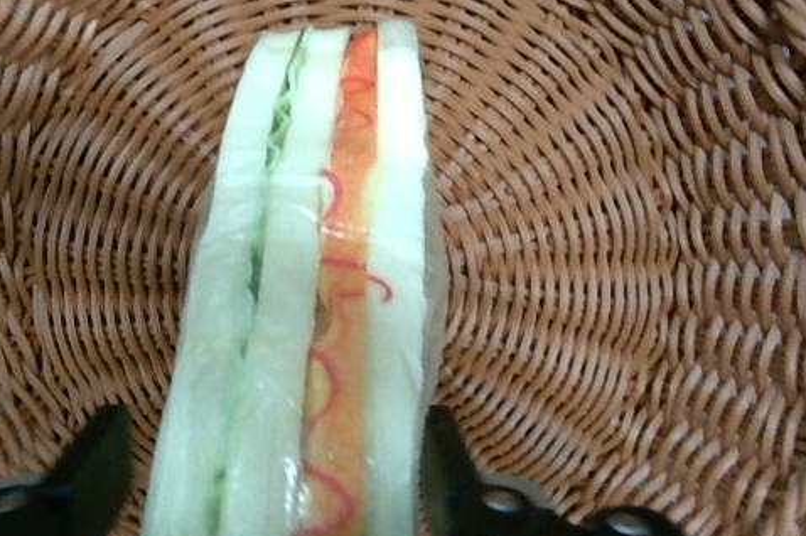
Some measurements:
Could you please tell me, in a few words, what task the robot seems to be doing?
Picking or placing a wrapped sandwich

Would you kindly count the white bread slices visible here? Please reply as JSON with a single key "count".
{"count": 3}

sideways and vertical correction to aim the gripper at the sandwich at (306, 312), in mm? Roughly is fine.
8 millimetres right / 39 millimetres up.

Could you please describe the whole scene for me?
A sandwich in clear plastic wrap is seen against a brown woven wicker surface. It has white bread with a green filling on one side and an orange-red filling on the other, and red squiggly lines show on the wrap. Dark gripper fingers are visible at the bottom of the view, on either side of the sandwich.

